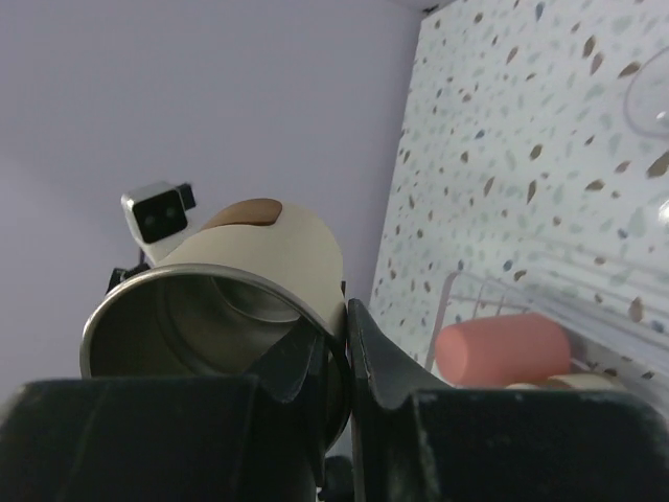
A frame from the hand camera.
am i right that pixel (391, 273) is further from camera than pixel (612, 54) -> Yes
Please report the distance between the lens and pixel (42, 318). [centimetres] No need to be exact. -> 67 cm
How far does the camera sit from pixel (199, 44) in centimetres? No need to be exact. -> 65 cm
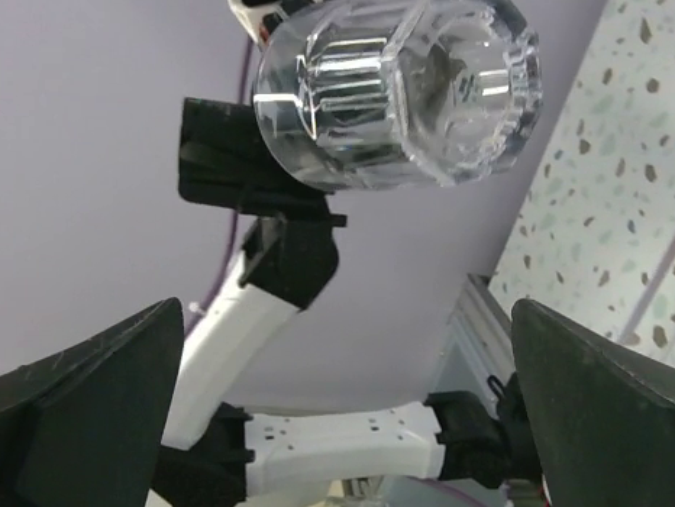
am i right that pixel (273, 254) is further from camera than pixel (288, 333) -> No
Please report the distance between the lens and pixel (527, 271). [centimetres] No need to be exact. -> 73 cm
How far does the camera sit from pixel (197, 429) in centimetres? No need to be exact. -> 49 cm
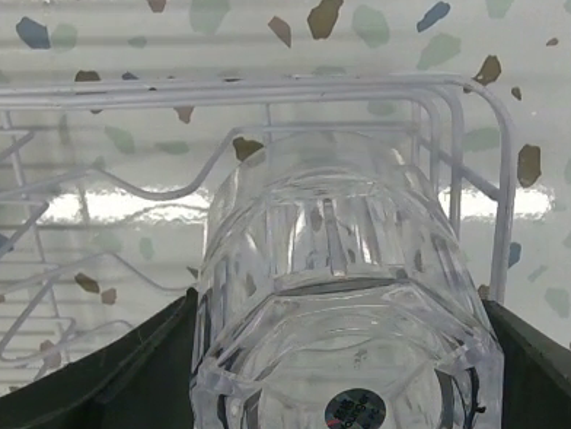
am i right that pixel (287, 212) is further from camera than pixel (140, 29) -> No
Please report the distance between the lens and pixel (38, 342). [centimetres] No need to be exact. -> 32 cm
How far does the camera sit from pixel (18, 305) in centimetres? No need to be exact. -> 31 cm
